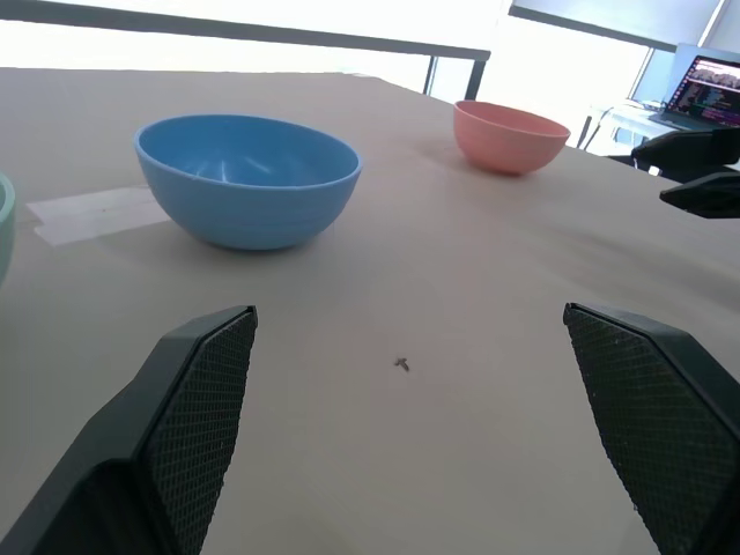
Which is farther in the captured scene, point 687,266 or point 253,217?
point 687,266

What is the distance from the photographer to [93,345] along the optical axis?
19.9 cm

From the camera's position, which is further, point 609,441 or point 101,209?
point 101,209

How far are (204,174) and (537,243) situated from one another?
0.267 meters

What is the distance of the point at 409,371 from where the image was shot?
216 mm

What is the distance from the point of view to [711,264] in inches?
15.81

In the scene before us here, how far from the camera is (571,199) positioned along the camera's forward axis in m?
0.494

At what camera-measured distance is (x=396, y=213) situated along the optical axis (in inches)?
14.74

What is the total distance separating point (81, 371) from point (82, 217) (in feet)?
0.477

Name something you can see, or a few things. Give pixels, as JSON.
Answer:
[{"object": "laptop screen", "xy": [717, 88]}]

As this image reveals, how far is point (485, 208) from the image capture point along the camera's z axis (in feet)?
1.380

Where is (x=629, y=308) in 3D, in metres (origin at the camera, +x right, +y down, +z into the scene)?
(0.176, 0.020, 0.306)

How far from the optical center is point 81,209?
29.7 cm

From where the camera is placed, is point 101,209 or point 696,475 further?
point 101,209

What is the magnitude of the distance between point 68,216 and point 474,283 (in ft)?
0.868

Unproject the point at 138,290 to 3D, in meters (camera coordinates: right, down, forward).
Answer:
(-0.120, 0.006, 0.235)

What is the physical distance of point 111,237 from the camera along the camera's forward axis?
275 mm

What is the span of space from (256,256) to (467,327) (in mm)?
134
